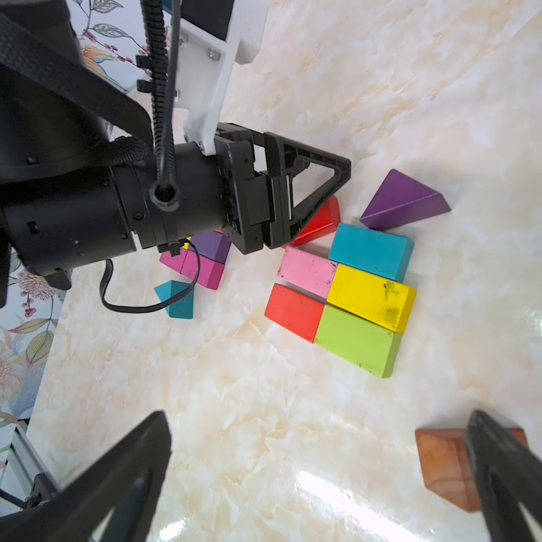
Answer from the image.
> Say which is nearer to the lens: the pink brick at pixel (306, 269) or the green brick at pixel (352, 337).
green brick
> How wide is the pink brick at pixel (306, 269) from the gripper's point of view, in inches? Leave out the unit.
1.1
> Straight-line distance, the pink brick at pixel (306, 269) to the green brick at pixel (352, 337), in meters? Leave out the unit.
0.068
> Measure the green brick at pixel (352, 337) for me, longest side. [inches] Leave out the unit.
2.4
